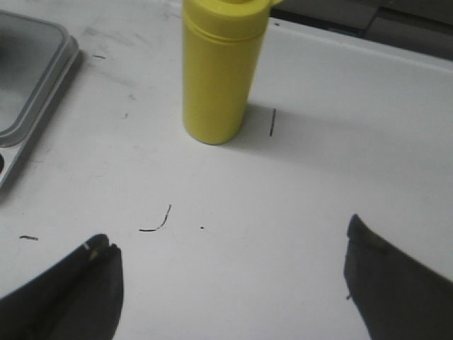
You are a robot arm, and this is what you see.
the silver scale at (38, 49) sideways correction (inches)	7.3 to the left
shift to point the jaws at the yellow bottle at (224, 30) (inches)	0.2 to the left, then 2.8 up
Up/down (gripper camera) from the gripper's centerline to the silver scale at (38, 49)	up
